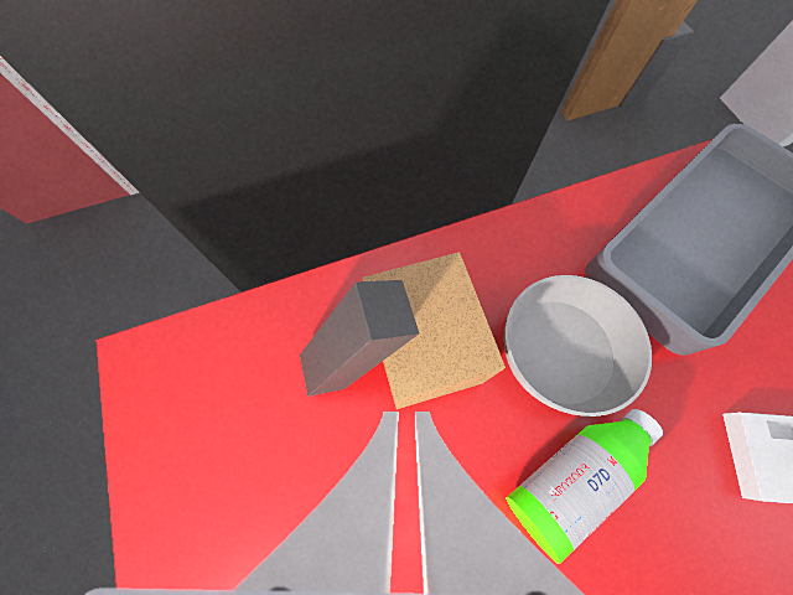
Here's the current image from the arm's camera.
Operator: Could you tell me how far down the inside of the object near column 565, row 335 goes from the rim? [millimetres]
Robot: 40
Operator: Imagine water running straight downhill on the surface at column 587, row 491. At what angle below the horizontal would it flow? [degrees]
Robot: 4
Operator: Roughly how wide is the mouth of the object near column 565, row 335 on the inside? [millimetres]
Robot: 131
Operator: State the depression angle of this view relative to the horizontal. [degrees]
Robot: 69
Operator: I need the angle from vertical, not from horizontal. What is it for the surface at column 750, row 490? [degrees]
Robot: 0
